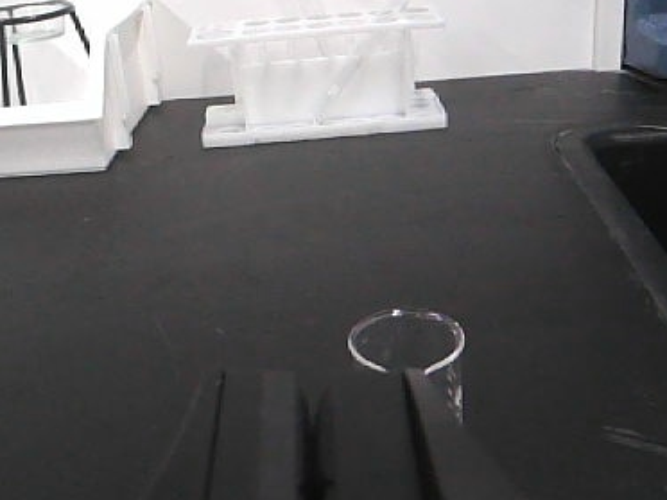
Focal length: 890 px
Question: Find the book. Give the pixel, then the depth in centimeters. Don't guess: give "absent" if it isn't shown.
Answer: absent

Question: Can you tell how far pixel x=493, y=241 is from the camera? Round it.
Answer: It's about 54 cm away.

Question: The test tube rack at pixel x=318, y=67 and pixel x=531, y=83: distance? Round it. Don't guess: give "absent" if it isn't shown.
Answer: 22 cm

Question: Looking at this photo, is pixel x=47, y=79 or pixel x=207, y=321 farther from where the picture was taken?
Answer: Pixel x=47, y=79 sits farther back.

